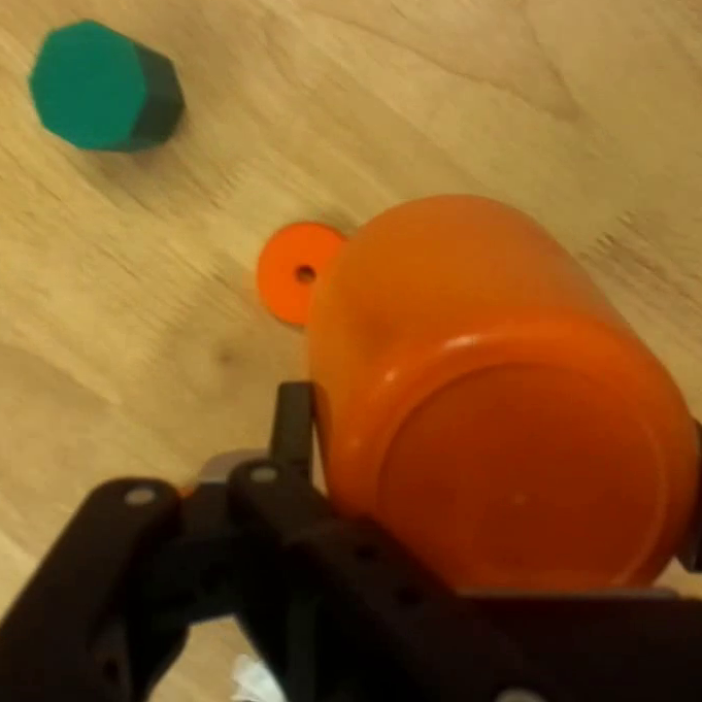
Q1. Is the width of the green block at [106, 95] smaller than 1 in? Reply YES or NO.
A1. NO

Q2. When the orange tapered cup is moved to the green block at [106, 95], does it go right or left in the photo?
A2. Left

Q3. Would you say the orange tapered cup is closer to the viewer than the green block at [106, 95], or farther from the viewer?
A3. Closer

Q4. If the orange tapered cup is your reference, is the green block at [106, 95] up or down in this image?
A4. Up

